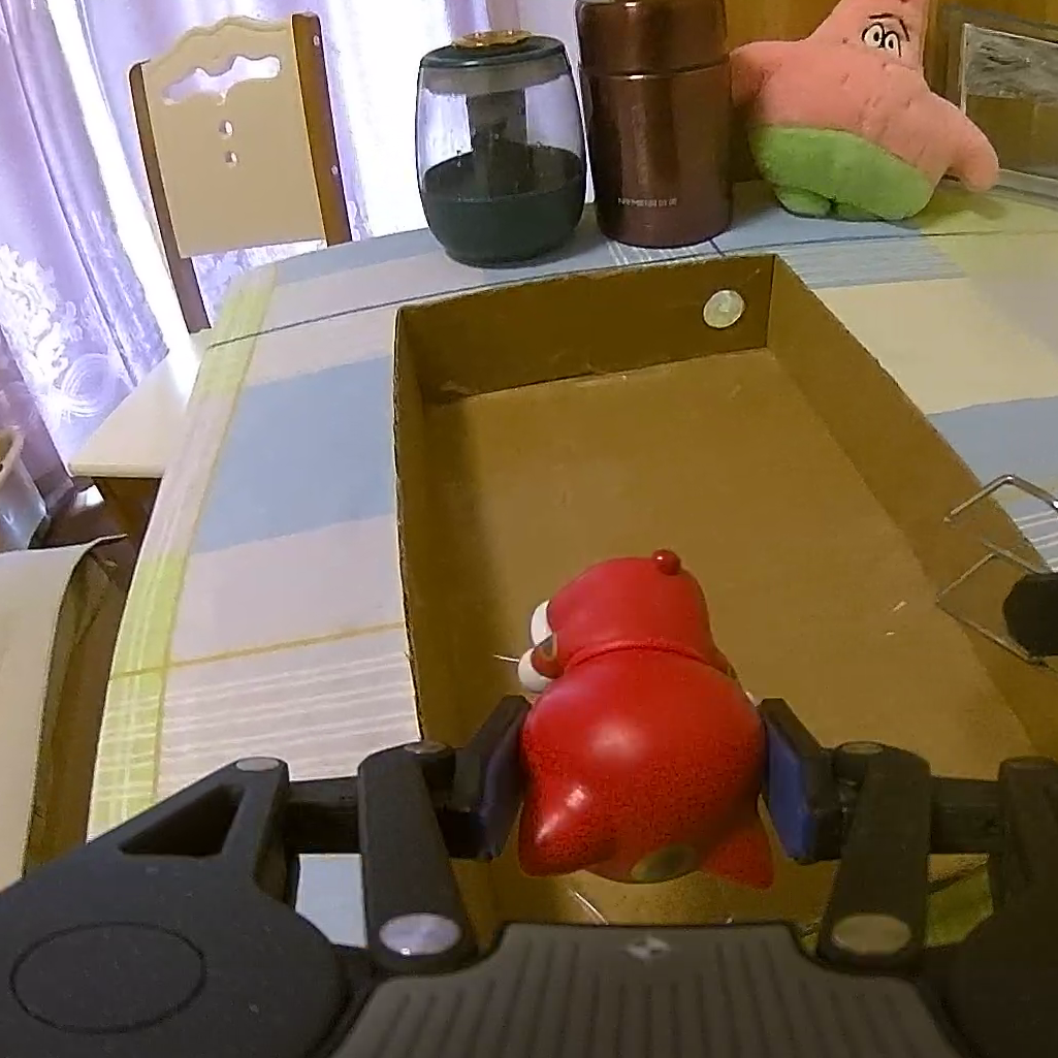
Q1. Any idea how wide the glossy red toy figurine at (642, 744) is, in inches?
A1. About 1.5 inches across.

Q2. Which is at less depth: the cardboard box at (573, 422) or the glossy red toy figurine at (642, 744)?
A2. The glossy red toy figurine is closer.

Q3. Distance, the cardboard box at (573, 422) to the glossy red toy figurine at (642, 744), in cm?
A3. Straight line: 29.4 centimeters.

